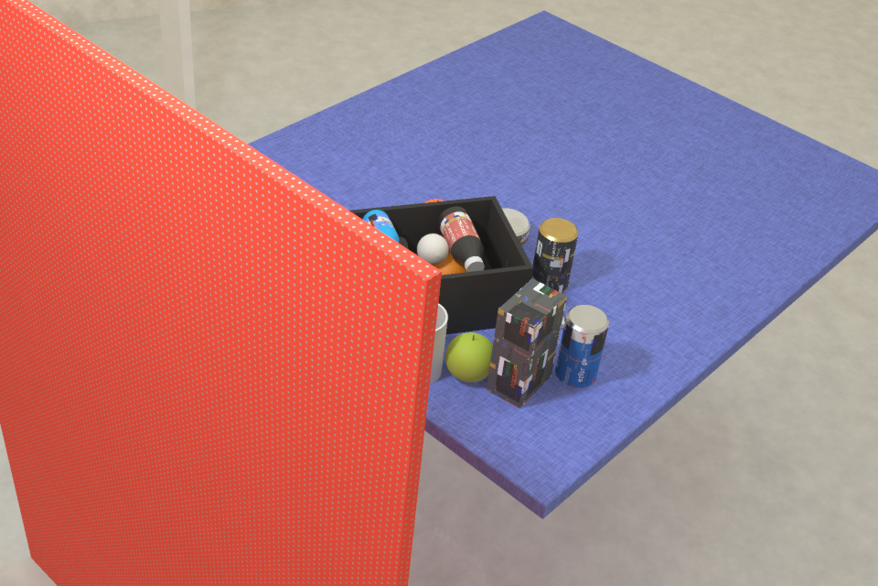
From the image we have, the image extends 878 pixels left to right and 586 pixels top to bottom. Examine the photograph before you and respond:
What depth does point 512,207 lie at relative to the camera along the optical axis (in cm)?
218.4

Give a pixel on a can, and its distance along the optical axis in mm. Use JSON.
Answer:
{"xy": [555, 253], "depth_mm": 1931}

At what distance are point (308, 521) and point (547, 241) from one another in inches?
27.28

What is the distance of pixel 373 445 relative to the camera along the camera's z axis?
49.45 inches

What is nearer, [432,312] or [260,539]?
[432,312]

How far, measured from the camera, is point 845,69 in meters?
4.393

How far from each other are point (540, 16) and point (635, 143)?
564 millimetres

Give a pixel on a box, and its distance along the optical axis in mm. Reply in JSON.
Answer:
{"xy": [525, 342], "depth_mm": 1699}

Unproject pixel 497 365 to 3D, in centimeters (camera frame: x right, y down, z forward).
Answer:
(8.8, 11.0, 176.1)

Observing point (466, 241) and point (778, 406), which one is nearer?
point (466, 241)

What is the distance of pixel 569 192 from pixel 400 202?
33.2 centimetres

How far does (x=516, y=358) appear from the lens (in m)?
1.727

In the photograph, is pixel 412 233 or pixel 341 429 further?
pixel 412 233

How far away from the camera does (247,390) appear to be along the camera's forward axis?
1407mm

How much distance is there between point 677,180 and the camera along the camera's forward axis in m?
2.299

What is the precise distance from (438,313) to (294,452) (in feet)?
1.508

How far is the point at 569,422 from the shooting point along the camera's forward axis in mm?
1766

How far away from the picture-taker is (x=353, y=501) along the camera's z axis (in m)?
1.342

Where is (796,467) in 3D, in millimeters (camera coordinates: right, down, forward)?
(860, 420, 2802)
